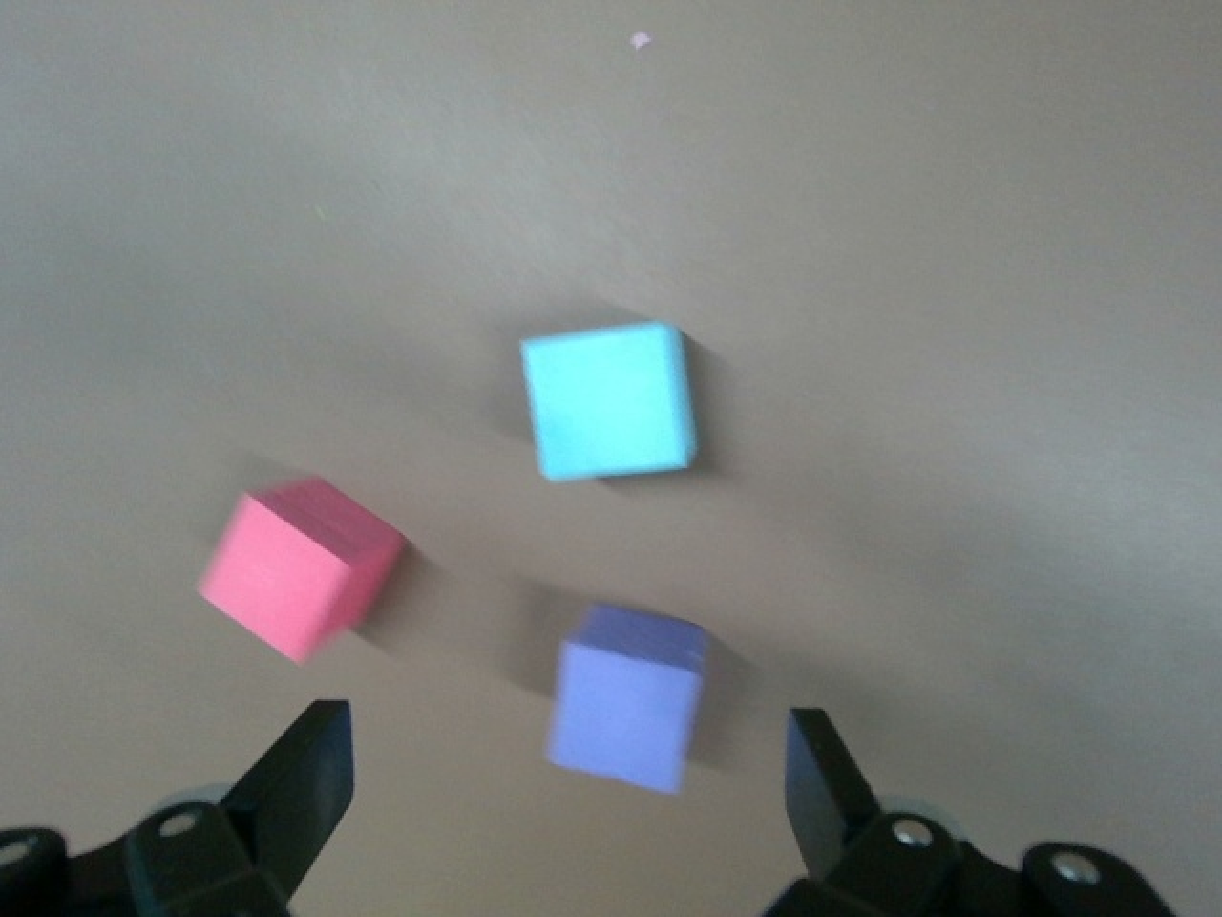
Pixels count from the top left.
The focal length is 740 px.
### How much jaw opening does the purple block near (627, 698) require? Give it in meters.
0.06 meters

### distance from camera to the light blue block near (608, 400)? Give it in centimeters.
31 centimeters

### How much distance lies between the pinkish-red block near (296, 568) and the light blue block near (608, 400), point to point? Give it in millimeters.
168 millimeters

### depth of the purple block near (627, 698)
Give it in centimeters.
33 centimeters

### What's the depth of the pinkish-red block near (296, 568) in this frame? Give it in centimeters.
34 centimeters

